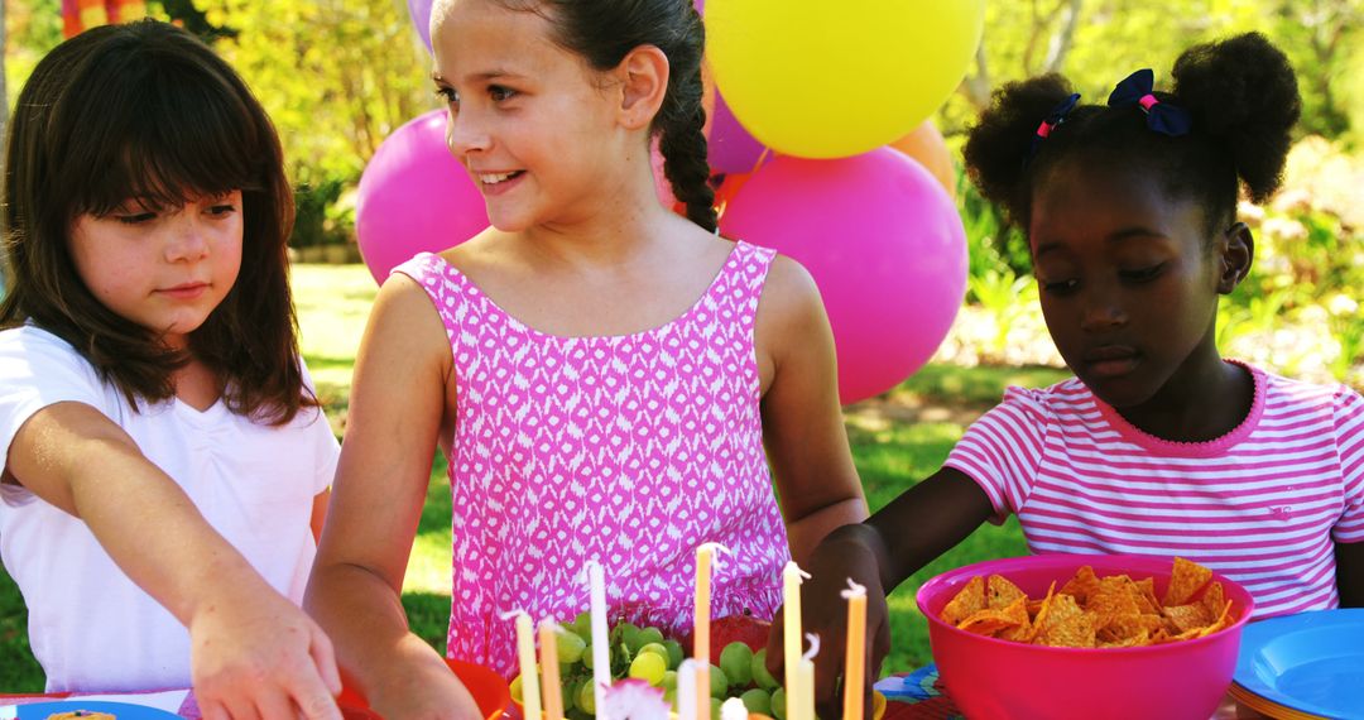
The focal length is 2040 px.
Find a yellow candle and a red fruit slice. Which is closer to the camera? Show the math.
Yellow candle: pixel (791, 619), depth ≈ 109.6 cm
Red fruit slice: pixel (733, 634), depth ≈ 143.1 cm
Depths: 109.6 < 143.1
Closer: yellow candle
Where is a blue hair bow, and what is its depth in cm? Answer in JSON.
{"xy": [1149, 104], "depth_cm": 152.5}
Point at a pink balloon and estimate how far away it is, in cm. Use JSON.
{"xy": [865, 254], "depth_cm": 200.2}
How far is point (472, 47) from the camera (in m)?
1.49
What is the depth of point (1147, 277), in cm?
147.5
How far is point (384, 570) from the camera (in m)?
1.49
